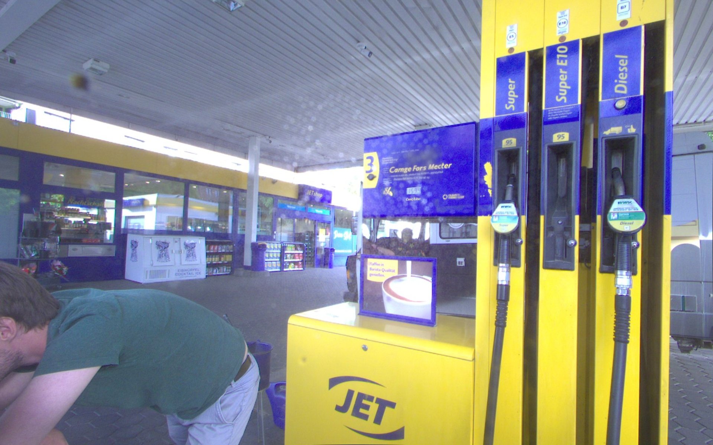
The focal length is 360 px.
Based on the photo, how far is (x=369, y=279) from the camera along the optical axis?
17.5ft

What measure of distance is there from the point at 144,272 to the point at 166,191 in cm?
626

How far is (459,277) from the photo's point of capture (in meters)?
5.38

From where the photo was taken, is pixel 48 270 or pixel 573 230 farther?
pixel 48 270

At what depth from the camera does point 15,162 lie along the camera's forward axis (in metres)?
7.99

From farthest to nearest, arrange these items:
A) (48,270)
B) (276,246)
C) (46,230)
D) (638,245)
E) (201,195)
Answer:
(201,195) → (276,246) → (48,270) → (46,230) → (638,245)

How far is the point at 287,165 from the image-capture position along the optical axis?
56.1 ft

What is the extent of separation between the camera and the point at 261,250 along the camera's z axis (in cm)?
1213

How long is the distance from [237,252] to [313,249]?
680 centimetres

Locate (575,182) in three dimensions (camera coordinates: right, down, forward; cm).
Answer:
(71, -15, 118)

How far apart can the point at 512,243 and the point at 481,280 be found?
13.4ft

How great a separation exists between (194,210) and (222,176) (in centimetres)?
519

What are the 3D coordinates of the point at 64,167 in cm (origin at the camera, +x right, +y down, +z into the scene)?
(-786, -160, 981)

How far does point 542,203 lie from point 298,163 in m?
16.0

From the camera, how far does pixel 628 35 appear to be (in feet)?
3.34

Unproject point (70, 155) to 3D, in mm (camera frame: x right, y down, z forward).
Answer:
(-6860, -1702, 8722)

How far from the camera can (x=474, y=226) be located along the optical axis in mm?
1225

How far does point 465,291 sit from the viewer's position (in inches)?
210

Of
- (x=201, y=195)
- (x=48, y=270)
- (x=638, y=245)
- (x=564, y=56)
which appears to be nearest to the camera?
(x=564, y=56)

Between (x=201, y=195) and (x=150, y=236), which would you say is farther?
(x=201, y=195)

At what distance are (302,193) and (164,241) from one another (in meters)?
6.50

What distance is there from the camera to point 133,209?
10.6 metres

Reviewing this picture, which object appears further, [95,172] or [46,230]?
[95,172]
